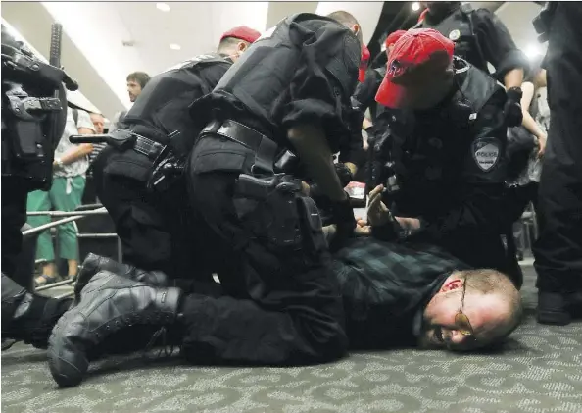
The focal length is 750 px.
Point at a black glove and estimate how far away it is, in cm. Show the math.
Position in the image: (342, 223)
Endpoints: (339, 248), (346, 194)
Size in the image = sqrt((346 - 339)**2 + (248 - 194)**2) = 54 px
True size ~ 13.7 cm
Distance from the camera = focal length * true size / size in the image = 750 * 13.7 / 54 = 190.3 cm
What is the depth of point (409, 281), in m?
1.74
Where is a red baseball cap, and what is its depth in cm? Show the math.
Position in the image: (413, 64)
Endpoints: (378, 102), (440, 33)
Size in the image = sqrt((440 - 378)**2 + (102 - 33)**2) = 93 px
True size ~ 21.3 cm
Distance from the camera = focal length * true size / size in the image = 750 * 21.3 / 93 = 171.8 cm
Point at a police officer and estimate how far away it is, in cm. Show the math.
Position in the image: (261, 206)
Endpoints: (208, 359), (331, 15)
Size in the image = sqrt((331 - 208)**2 + (359 - 15)**2) = 365 px
True size ~ 78.5 cm
Distance from the camera = focal length * true size / size in the image = 750 * 78.5 / 365 = 161.3 cm
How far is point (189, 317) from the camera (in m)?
1.60
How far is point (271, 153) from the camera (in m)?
1.65
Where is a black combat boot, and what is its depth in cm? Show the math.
Position in the image: (107, 321)
Endpoints: (48, 357), (173, 287)
Size in the image = sqrt((173 - 48)**2 + (357 - 287)**2) = 143 px
True size ~ 29.7 cm
Distance from the camera = focal length * true size / size in the image = 750 * 29.7 / 143 = 155.8 cm
